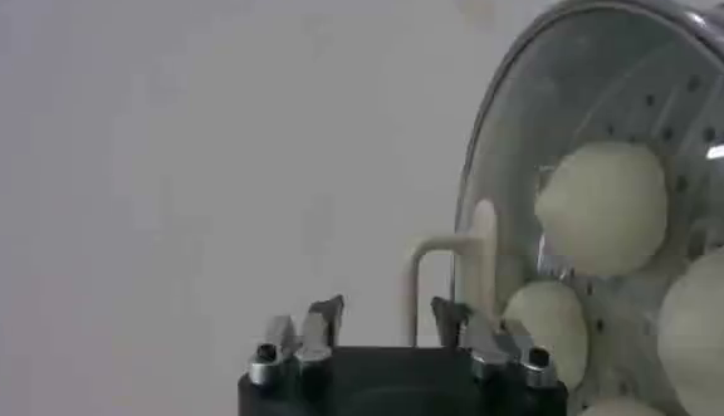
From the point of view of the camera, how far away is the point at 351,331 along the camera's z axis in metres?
0.550

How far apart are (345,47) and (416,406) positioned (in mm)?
495

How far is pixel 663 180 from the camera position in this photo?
0.676 ft

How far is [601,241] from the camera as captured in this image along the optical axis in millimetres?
214

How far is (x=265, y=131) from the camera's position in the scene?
536 mm

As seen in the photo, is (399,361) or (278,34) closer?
(399,361)

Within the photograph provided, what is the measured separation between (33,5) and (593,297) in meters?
0.678

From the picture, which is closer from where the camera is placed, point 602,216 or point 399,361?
point 399,361

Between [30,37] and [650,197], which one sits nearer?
[650,197]

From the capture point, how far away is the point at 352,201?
551 mm

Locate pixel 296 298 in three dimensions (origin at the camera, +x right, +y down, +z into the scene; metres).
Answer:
(-0.087, 0.119, 0.549)

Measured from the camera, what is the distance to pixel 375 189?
0.551m

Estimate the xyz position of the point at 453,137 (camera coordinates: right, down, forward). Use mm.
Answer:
(120, -93, 544)

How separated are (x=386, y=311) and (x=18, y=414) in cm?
48.7

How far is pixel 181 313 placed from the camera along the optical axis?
21.50 inches

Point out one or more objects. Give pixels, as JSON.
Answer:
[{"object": "cream bar handle", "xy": [480, 246]}]

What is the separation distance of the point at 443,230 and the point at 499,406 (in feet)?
1.467

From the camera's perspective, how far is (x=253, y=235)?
0.549 m
